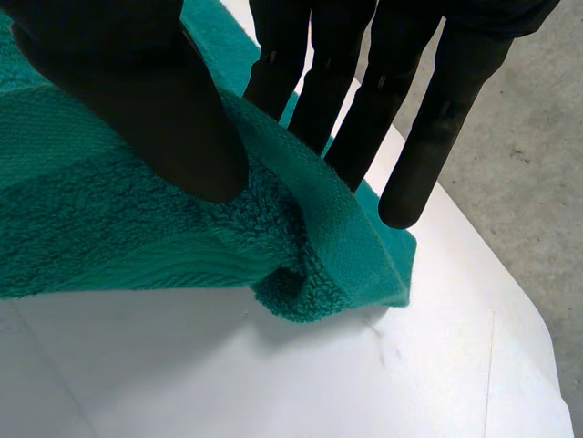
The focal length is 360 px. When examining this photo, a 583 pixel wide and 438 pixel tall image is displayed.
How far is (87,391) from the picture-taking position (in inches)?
4.84

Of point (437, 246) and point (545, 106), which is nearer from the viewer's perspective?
point (437, 246)

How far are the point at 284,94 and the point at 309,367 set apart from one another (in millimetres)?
134

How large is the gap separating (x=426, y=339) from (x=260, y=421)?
159 millimetres

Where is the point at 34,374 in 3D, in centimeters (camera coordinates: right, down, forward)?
(-8.4, 5.2, 11.7)

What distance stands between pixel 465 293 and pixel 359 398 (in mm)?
213

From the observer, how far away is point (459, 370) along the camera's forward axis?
0.27 metres

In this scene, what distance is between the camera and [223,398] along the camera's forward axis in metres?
0.15

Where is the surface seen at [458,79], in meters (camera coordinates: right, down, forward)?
(0.051, -0.041, 0.107)

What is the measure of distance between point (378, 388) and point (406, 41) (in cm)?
18.4

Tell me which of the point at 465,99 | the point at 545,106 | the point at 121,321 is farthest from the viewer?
the point at 545,106

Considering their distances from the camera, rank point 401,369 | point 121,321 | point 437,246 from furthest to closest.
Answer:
1. point 437,246
2. point 401,369
3. point 121,321

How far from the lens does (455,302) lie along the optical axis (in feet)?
1.08

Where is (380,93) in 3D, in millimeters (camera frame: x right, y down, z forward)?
(32, -43, 126)

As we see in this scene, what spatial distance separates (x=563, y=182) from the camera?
46.9cm

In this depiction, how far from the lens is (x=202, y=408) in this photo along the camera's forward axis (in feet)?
0.47

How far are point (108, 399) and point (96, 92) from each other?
0.374 ft

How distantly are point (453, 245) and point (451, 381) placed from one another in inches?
7.73

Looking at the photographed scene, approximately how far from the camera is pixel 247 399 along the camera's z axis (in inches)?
6.14

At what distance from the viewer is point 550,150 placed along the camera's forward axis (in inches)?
18.35

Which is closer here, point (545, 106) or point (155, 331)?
point (155, 331)

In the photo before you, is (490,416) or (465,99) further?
(490,416)

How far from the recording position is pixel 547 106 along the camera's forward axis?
456 mm
